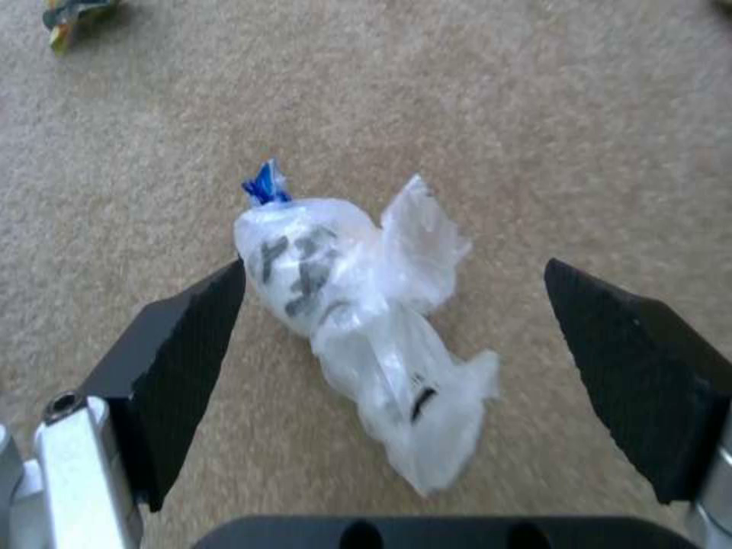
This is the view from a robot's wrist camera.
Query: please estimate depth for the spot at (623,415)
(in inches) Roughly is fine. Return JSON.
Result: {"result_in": 4}
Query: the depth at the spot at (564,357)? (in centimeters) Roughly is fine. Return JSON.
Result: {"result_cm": 19}
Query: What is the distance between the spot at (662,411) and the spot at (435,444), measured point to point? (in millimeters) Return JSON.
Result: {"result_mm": 84}
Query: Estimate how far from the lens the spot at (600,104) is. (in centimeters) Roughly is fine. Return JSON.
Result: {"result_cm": 24}
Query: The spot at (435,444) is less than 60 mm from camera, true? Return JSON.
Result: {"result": false}
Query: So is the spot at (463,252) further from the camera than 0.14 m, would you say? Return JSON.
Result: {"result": true}
